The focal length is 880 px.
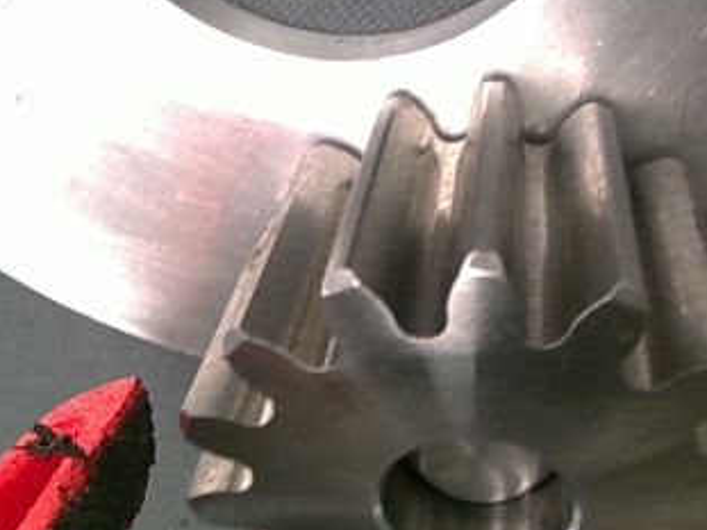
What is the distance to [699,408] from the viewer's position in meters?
0.069

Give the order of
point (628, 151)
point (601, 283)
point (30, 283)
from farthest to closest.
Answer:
point (30, 283), point (628, 151), point (601, 283)

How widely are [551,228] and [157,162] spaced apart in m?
0.046

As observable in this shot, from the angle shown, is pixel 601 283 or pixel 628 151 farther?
pixel 628 151

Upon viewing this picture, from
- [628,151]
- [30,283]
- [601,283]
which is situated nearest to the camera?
[601,283]

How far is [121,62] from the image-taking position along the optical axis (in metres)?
0.093

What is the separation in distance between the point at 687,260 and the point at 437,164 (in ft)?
0.088

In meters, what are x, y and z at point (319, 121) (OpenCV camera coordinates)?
(-0.004, -0.016, 0.094)

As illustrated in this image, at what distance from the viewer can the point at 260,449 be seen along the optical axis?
0.255 feet

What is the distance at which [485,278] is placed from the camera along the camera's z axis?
0.065 m

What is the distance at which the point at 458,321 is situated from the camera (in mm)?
67

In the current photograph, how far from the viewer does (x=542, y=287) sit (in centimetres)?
7.1

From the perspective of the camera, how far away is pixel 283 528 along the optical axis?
3.25 inches

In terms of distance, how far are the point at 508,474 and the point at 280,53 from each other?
0.048 m

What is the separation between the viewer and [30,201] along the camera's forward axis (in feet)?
0.345

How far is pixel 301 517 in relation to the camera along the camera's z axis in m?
0.081

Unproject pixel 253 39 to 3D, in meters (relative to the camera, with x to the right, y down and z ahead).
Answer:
(-0.010, -0.024, 0.091)

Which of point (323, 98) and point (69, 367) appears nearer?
point (323, 98)

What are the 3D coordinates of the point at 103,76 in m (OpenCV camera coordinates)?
(-0.027, -0.020, 0.094)

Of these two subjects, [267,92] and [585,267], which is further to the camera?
[267,92]

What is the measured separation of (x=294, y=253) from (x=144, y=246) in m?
0.032

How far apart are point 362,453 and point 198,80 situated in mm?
43
